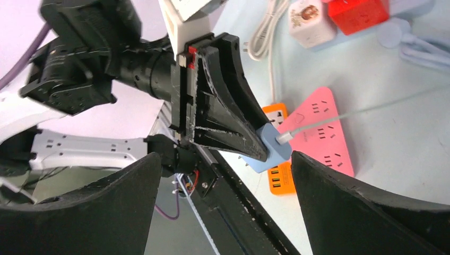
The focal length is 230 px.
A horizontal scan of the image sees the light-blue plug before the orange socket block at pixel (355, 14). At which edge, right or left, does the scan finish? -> right
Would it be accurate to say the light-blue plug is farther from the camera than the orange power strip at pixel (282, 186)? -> no
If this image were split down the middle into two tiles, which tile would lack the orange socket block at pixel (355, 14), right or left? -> left
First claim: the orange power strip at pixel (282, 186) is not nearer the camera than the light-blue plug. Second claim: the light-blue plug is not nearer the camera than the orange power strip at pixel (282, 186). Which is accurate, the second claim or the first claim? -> the first claim
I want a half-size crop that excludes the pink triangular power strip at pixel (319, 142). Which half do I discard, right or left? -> right
